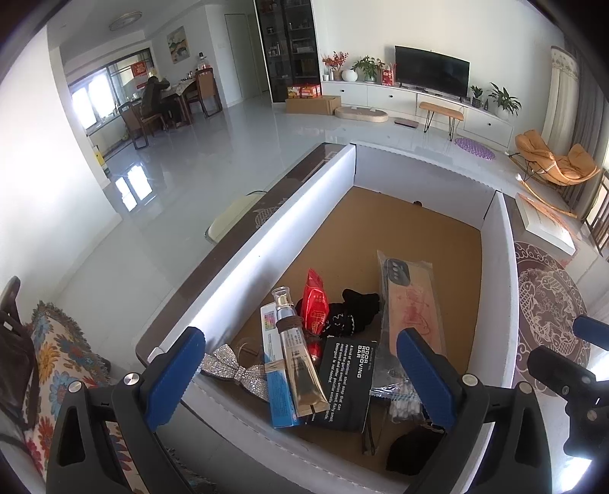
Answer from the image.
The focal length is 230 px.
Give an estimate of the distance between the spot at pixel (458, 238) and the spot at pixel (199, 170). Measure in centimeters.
Roughly 222.2 cm in a straight line.
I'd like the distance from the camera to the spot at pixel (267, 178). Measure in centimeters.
171.6 cm or so.
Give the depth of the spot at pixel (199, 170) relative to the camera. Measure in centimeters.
I'd estimate 199.6 cm.
